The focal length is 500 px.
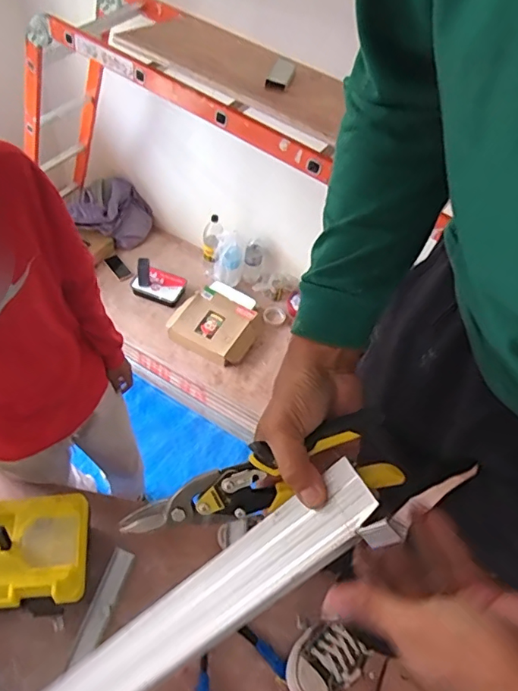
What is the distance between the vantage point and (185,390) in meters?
2.197

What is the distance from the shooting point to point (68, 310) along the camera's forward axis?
0.987 metres

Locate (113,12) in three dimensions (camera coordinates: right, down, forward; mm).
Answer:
(-473, -1064, 1511)

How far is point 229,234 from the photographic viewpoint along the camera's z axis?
2.124m

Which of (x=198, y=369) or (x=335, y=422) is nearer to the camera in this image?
(x=335, y=422)

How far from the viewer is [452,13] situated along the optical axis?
262mm

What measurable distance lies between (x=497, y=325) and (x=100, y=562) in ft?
3.298

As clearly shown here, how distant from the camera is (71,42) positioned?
1.342 m

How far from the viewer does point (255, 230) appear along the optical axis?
216.0 centimetres

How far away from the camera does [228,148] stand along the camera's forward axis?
6.361 ft

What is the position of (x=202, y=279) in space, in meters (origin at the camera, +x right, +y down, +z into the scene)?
(-0.283, -0.306, 2.287)

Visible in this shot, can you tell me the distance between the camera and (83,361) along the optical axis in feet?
3.549

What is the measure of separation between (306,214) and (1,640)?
184.9 centimetres

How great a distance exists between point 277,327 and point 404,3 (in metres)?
1.864

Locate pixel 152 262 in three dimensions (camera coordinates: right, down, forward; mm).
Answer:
(-503, -383, 2228)

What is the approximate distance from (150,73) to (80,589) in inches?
48.92

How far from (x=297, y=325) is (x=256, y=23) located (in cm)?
131.9

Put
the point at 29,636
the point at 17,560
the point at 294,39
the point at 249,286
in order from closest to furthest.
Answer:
the point at 17,560, the point at 29,636, the point at 294,39, the point at 249,286

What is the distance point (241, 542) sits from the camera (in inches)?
16.80

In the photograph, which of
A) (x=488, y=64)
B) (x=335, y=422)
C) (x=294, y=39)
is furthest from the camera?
(x=294, y=39)

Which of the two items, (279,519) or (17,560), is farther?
(17,560)

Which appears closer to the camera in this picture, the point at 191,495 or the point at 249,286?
the point at 191,495

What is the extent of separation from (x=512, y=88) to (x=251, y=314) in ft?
6.174
